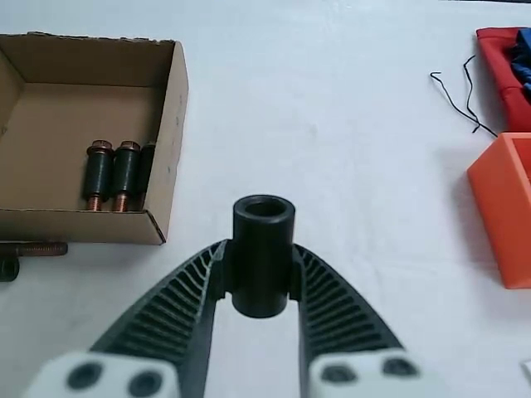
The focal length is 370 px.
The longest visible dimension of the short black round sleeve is 1.8 inches.
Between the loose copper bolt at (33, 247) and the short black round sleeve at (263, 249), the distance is 8.3 inches.
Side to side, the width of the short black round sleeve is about 0.8 inches.
